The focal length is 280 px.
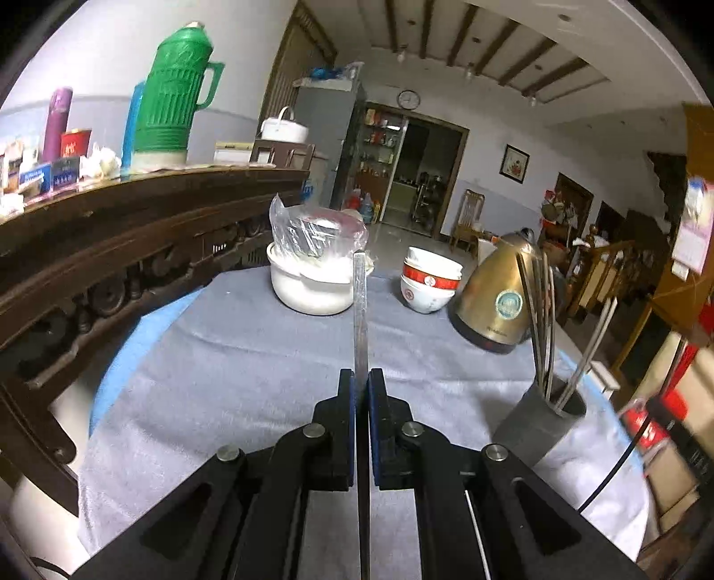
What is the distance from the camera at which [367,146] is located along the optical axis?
4036 millimetres

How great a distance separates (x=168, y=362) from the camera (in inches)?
10.53

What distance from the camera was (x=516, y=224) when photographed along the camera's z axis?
159.82 inches

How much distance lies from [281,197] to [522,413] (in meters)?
0.73

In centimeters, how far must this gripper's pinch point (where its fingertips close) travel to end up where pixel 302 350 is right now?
24.3

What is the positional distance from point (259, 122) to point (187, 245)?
219.5 cm

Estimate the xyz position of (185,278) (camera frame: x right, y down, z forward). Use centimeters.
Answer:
(-30.4, -5.0, 41.8)

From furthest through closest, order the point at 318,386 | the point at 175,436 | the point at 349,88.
the point at 349,88
the point at 318,386
the point at 175,436

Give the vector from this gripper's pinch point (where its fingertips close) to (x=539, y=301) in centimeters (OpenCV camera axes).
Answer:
(18.4, -3.9, 10.1)

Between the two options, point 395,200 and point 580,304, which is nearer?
point 580,304

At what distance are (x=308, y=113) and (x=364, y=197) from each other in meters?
1.86

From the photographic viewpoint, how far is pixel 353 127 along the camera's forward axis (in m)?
2.55

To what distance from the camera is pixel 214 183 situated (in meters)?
0.39

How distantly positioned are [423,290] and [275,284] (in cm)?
26.2

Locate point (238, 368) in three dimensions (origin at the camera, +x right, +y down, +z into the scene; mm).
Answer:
(-140, 74, 299)

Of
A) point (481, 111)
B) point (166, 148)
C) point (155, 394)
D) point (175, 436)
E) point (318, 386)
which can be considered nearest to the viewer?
point (175, 436)

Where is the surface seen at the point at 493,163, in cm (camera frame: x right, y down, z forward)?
(228.3, -237.4, 371.4)

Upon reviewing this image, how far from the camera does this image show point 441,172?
425.6 cm

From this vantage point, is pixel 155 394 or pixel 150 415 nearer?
pixel 150 415

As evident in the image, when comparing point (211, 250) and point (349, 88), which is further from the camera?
point (349, 88)

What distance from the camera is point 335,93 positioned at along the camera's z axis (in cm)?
214.8

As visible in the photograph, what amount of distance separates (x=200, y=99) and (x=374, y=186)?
3361 mm

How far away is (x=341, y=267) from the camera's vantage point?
0.39m

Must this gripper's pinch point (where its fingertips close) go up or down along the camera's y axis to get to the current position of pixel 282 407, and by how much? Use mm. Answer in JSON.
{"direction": "down", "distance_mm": 73}

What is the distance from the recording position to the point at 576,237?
3910 millimetres

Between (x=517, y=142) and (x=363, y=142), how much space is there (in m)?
2.64

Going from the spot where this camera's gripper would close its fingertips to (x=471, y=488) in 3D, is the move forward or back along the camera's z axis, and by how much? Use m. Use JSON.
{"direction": "back", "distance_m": 0.072}
